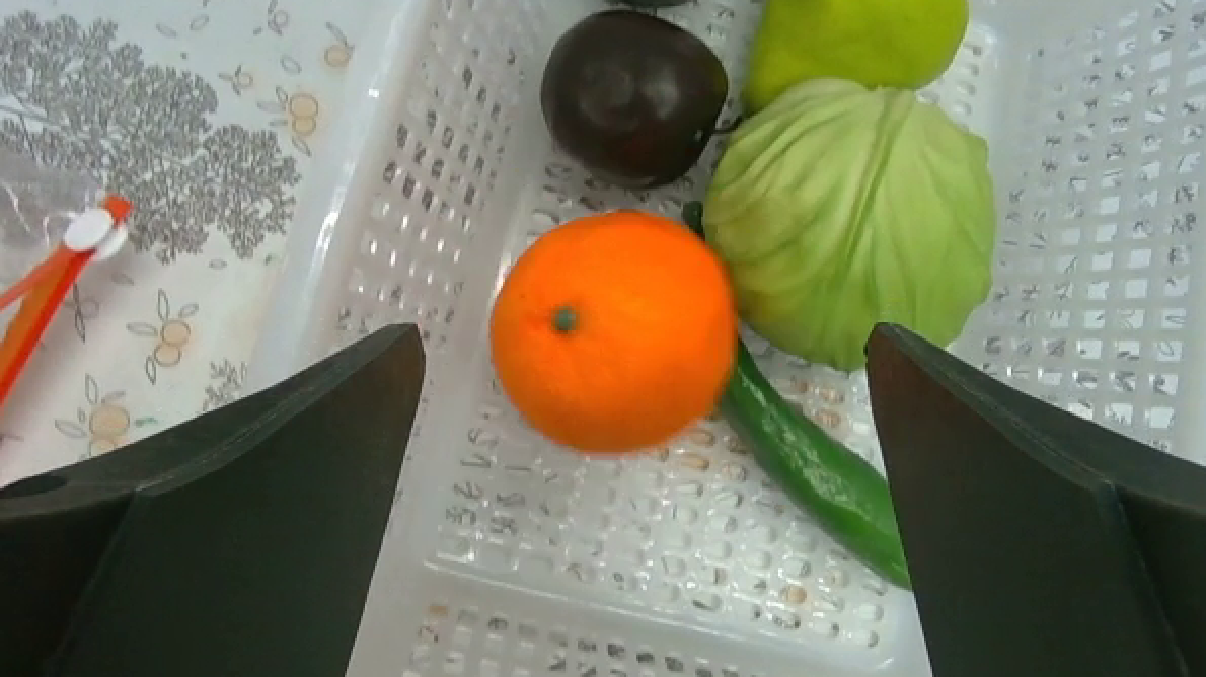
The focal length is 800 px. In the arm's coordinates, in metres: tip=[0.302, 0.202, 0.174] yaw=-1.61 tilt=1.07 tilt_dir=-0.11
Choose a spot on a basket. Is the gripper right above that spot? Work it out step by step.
Basket: pixel (552, 582)
Where the gripper would land: (607, 363)
Error right in the image ~ -0.013 m
Error up in the image ~ -0.077 m
Image right, in the arm's axes = (cos(yaw), sin(yaw)) = (cos(-1.61), sin(-1.61)) = (-0.039, -0.999)
Image up, in the arm's axes = (-sin(yaw), cos(yaw)) = (0.999, -0.039)
Move = error right * image right + error up * image up = -0.013 * (-0.039, -0.999) + (-0.077) * (0.999, -0.039) = (-0.076, 0.016) m
Goal = tip + move = (0.302, 0.202) + (-0.076, 0.016) = (0.226, 0.218) m
Length of the move = sqrt((-0.076)**2 + 0.016**2) = 0.078 m
Lined up (within 0.02 m)? 0.078 >= 0.02, so no
